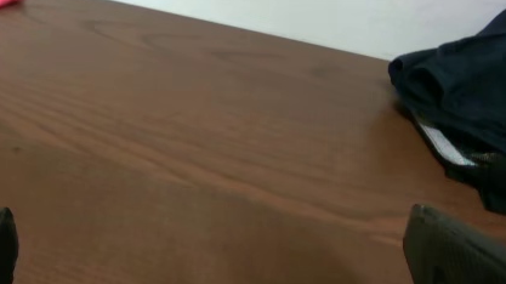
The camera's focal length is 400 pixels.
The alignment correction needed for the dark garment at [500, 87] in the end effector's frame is 30 centimetres right and 9 centimetres down.
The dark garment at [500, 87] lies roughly 43 centimetres from the fingertips.
